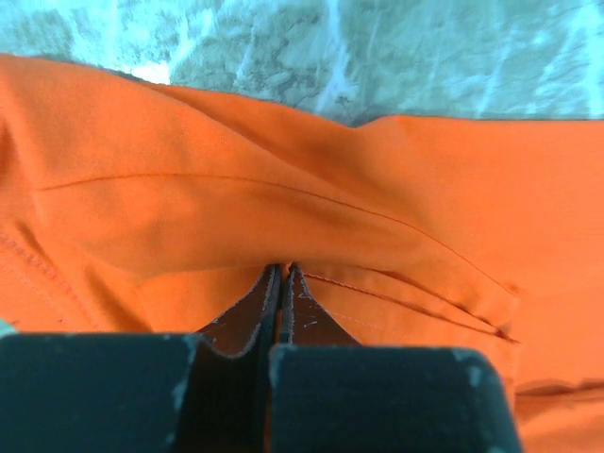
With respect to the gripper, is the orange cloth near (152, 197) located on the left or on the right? left
